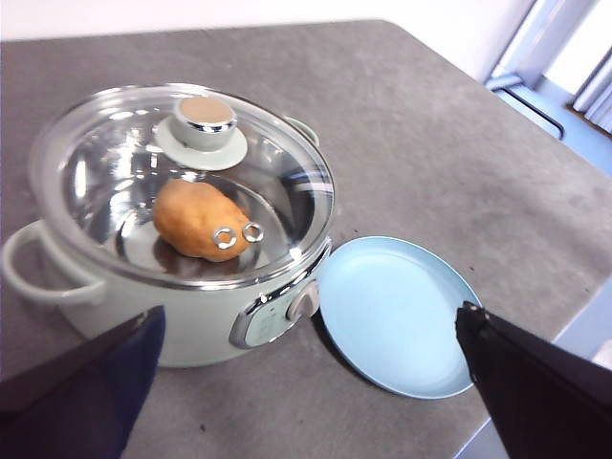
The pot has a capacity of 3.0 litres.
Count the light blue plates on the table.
One plate

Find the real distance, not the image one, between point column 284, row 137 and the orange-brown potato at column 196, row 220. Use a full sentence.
A string stretched from point column 284, row 137 to the orange-brown potato at column 196, row 220 would measure 5.1 in.

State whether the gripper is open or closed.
The gripper is open.

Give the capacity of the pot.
3.0 litres

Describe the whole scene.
A pale pot covered with a clear lid stands on a grey-brown table, and an orange-brown, potato-like object can be seen through the lid. A round light blue plate lies beside the pot. Dark gripper fingers show at the lower left and right edges.

